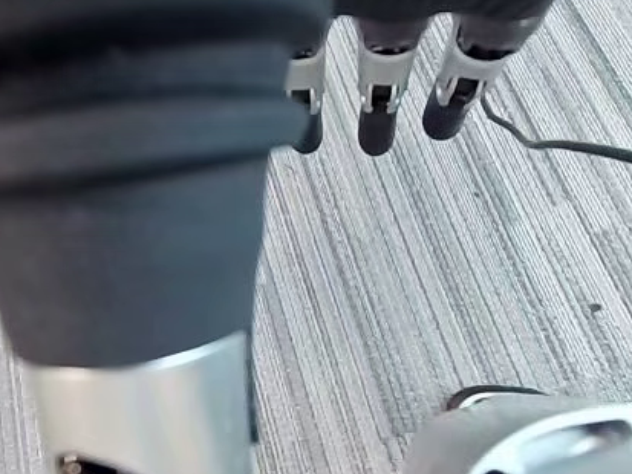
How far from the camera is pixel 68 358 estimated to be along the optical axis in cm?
8.6

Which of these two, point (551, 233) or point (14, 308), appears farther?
point (551, 233)

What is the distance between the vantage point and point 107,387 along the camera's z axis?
8.6 cm

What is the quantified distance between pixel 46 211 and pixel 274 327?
572 mm

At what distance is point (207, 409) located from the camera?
9.2 centimetres

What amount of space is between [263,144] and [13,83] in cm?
4.0

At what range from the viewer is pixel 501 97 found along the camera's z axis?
58.9cm

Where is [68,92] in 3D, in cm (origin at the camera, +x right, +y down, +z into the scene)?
(-3.3, -1.9, 6.1)

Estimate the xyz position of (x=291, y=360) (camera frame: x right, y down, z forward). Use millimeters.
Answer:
(-33, 164, 607)

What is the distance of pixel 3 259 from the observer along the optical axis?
0.08 metres

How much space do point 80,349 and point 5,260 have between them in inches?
0.81

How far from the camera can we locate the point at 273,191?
683 mm

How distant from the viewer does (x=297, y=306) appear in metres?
0.62

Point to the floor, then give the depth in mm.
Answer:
(547, 268), 523 mm

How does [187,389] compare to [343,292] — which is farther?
[343,292]

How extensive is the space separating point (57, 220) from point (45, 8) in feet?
0.10

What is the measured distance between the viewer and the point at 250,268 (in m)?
0.07

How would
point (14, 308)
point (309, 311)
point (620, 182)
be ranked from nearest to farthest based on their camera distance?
point (14, 308) → point (620, 182) → point (309, 311)
